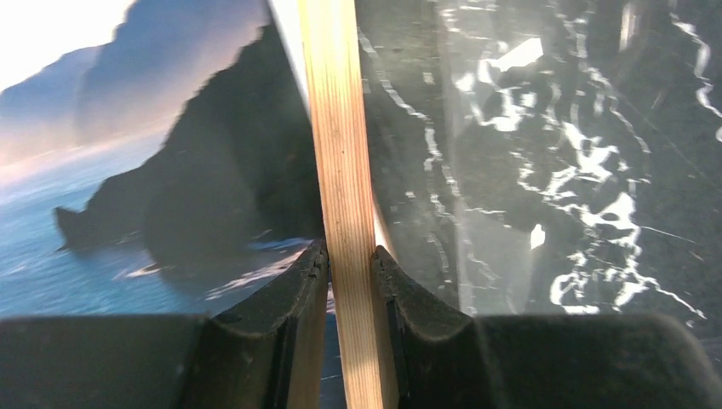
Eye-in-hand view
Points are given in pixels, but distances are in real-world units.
d(the spot at pixel (479, 133), the spot at pixel (315, 216)) = 102 millimetres.
d(the spot at pixel (412, 192), the spot at pixel (311, 193)) = 57 millimetres.
d(the spot at pixel (354, 318), the spot at pixel (22, 27)) = 233 millimetres.
depth of the spot at pixel (412, 192) = 209 millimetres.
depth gap the spot at pixel (260, 113) vs the spot at pixel (354, 318) = 47 millimetres.
the spot at pixel (315, 216) camera range = 213 millimetres.
the spot at pixel (311, 193) camera depth = 209 millimetres.
the spot at pixel (22, 27) z distance from camera = 196 millimetres.
